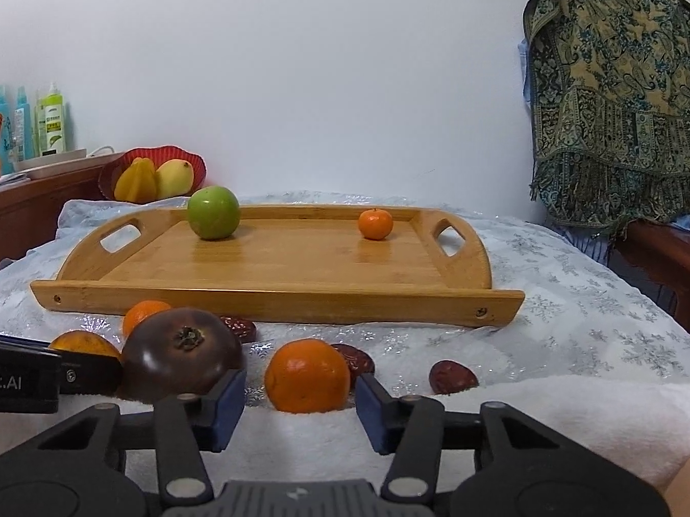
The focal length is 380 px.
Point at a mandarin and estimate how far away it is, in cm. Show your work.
Position in the image: (307, 377)
Endpoints: (263, 377), (350, 374)
Apparent span = √((350 - 263)² + (377 - 374)²) = 87 px
Real span ≈ 4.1 cm
Distance = focal length × real span / apparent span = 380 × 4.1 / 87 = 17.9 cm
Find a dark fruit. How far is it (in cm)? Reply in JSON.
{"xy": [183, 353], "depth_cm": 17.2}
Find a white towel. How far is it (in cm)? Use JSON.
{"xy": [584, 417], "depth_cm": 13.0}
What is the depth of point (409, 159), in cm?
74.7
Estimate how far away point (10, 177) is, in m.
0.53
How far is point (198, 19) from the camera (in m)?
0.68
